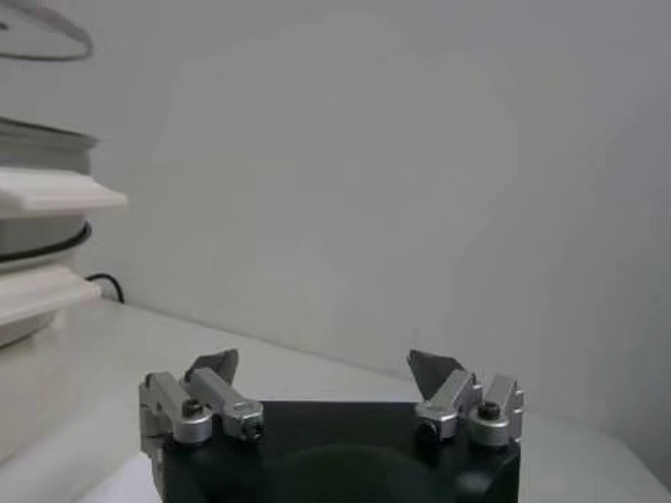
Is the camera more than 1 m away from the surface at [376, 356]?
No
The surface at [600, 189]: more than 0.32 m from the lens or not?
Yes
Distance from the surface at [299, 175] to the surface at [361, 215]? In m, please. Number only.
0.089
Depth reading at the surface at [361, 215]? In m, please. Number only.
0.536
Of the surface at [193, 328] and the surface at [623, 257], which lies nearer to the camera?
surface at [623, 257]
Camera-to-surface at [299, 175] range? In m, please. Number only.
0.544
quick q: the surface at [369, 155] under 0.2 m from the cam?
No
